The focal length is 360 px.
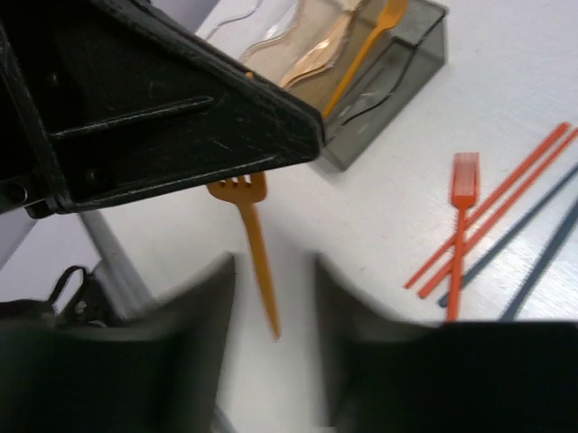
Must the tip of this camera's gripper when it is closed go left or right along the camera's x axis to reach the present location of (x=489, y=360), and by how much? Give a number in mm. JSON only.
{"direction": "right", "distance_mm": 29}

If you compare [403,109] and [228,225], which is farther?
[228,225]

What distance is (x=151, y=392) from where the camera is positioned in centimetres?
8.0

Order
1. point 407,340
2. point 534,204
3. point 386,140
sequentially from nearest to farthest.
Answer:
1. point 407,340
2. point 534,204
3. point 386,140

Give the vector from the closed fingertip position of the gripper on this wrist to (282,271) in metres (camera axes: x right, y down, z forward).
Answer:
(-0.001, 0.035, 0.224)

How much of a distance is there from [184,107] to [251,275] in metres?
0.298

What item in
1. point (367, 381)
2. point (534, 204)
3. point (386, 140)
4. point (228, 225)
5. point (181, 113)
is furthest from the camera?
point (228, 225)

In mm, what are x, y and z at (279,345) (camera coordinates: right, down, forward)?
(-10, 123, 352)

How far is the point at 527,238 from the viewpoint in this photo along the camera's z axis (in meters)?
0.280

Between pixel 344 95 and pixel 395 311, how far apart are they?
1.083 ft

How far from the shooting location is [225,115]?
0.109m

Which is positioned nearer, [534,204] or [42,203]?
[42,203]

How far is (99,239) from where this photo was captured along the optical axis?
1.733ft

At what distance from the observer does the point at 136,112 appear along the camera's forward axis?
0.358 ft

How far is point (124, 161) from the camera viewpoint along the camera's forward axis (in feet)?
0.378

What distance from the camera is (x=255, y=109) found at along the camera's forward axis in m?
0.107

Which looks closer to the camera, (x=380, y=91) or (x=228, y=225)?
(x=380, y=91)

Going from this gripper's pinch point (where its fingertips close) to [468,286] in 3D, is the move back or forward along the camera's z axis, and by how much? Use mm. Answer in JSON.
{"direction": "forward", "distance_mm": 141}

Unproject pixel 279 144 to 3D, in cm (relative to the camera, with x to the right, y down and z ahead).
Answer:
(-0.3, -2.4, 11.0)

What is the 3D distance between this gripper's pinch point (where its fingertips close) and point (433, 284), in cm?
20.2

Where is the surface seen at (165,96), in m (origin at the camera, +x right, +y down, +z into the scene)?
(-0.038, -0.038, 0.108)

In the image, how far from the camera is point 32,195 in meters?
0.108

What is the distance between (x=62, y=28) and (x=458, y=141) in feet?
1.036

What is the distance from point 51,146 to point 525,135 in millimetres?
341

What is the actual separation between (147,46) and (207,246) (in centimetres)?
34.1

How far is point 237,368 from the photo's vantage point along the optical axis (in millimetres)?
367

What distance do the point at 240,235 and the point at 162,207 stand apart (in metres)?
0.144
